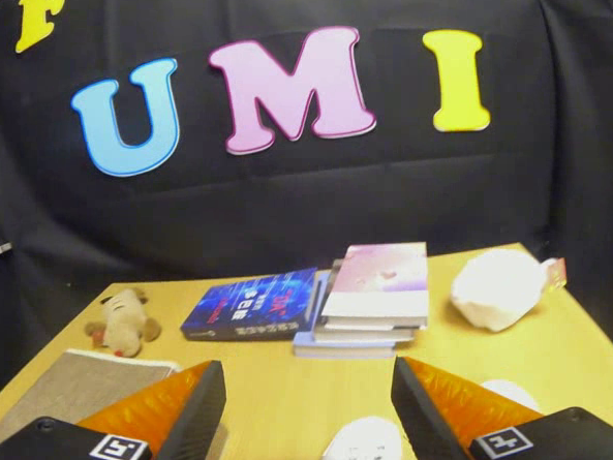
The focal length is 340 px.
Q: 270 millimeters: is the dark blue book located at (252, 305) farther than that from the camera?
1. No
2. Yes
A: 2
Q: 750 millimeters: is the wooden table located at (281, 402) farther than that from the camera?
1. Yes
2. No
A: 2
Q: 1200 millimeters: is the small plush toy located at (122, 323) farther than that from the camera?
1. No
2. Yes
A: 1
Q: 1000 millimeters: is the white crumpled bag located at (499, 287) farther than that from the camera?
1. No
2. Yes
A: 1
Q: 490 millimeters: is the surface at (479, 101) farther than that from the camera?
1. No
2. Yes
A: 2
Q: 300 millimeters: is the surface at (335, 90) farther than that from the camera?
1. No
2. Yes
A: 2
